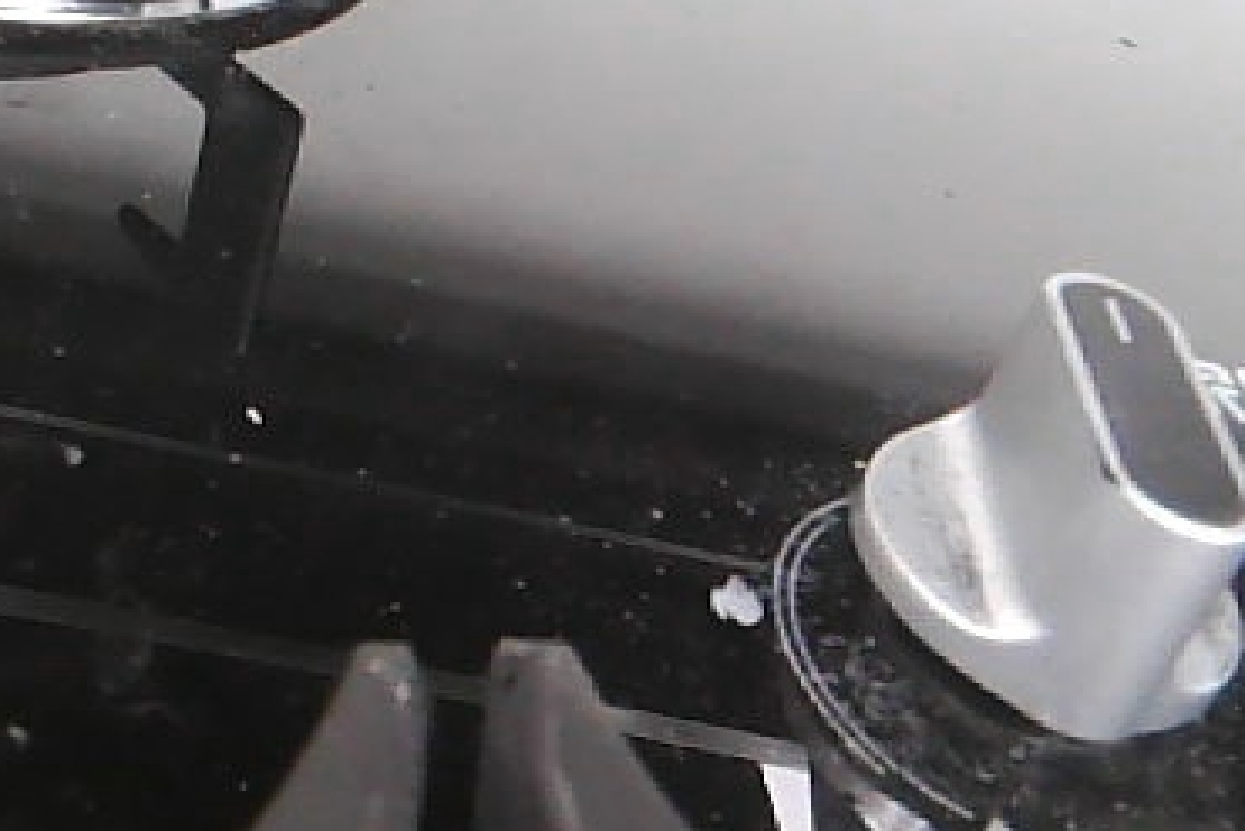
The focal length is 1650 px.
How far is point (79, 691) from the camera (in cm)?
15.6
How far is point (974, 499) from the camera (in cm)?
18.1
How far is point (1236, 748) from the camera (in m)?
0.189
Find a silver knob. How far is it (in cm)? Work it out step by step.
Location: (1058, 529)
Edge pixels: (957, 664), (1209, 412)
Apparent size = √((1209 − 957)² + (664 − 412)²) = 356 px
Real size ≈ 3.6 cm
Depth = focal length × real size / apparent size = 1650 × 3.6 / 356 = 16.7 cm
